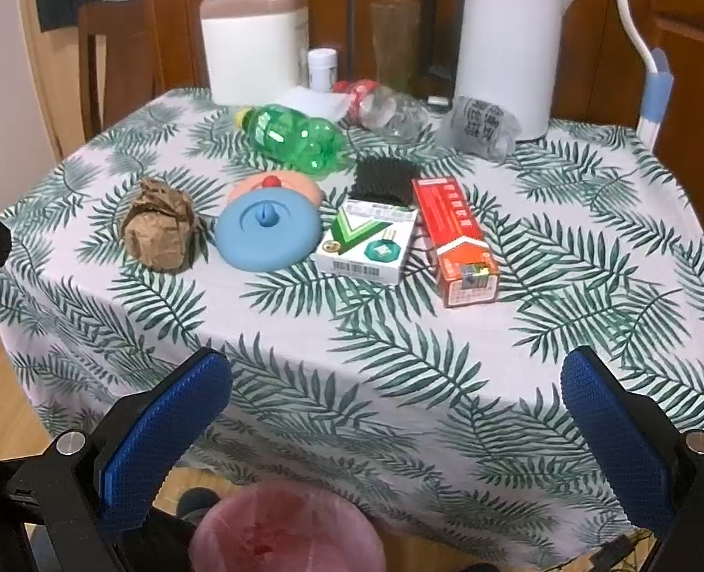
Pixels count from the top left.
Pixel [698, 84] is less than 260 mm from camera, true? no
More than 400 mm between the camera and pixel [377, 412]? no
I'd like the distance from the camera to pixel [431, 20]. around 465 mm
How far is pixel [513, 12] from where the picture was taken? around 387 mm
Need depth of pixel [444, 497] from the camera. around 428 mm
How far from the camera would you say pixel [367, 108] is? around 488 mm
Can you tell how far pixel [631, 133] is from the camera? around 437 mm
